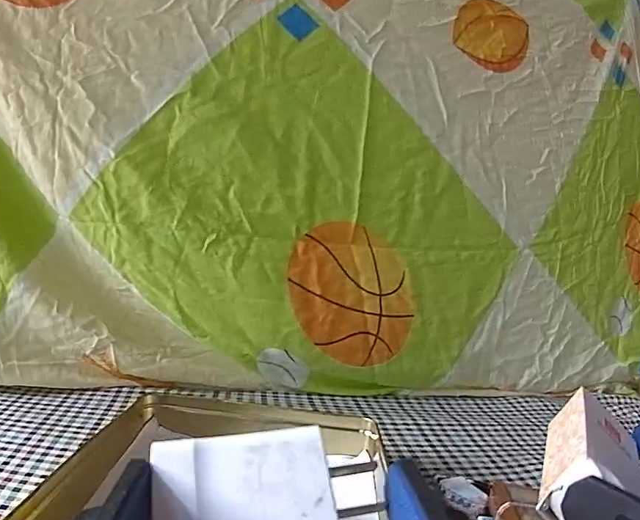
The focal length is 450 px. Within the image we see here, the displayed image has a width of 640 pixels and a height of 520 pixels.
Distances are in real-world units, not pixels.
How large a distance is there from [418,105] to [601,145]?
0.337m

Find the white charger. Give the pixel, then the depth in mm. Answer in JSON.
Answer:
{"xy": [243, 500], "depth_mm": 95}

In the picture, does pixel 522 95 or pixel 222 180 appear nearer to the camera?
pixel 222 180

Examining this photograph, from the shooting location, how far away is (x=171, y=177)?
1.421 ft

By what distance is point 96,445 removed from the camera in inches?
10.00

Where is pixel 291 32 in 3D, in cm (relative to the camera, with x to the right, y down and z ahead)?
(-2.5, -25.8, 45.8)

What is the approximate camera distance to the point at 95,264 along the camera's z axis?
436 millimetres

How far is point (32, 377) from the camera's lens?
1.347 ft

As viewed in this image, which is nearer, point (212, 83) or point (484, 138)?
point (212, 83)

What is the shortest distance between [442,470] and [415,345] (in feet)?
0.582

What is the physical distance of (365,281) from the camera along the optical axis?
496 millimetres

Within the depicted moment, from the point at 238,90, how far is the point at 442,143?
0.788ft

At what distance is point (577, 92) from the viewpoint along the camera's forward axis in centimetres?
58.1

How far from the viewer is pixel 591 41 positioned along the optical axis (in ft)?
1.952

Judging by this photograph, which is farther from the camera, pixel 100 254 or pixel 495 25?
pixel 495 25

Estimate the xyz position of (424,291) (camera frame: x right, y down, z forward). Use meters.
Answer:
(0.123, 0.034, 0.517)

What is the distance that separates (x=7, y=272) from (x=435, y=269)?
484 millimetres

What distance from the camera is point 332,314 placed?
486mm
